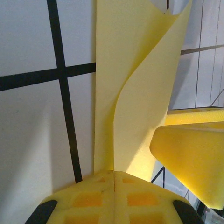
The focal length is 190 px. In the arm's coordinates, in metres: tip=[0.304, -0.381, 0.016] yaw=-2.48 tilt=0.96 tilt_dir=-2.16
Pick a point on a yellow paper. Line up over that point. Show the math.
Yellow paper: at (140, 92)
Spot straight below the gripper: (102, 176)
Error right in the picture: about 0.025 m
Error up in the picture: about 0.042 m
Picture right, in the arm's axes = (cos(yaw), sin(yaw)) = (cos(-2.48), sin(-2.48)) = (-0.789, -0.614)
Picture up, in the arm's axes = (-sin(yaw), cos(yaw)) = (0.614, -0.789)
Move = error right * picture right + error up * picture up = 0.025 * (-0.789, -0.614) + 0.042 * (0.614, -0.789) = (0.006, -0.048) m
Target = tip + move = (0.304, -0.381) + (0.006, -0.048) = (0.310, -0.429) m
Length of the move = sqrt(0.006^2 + (-0.048)^2) = 0.048 m
Lined up to begin with (within 0.02 m)? 0.048 >= 0.02, so no
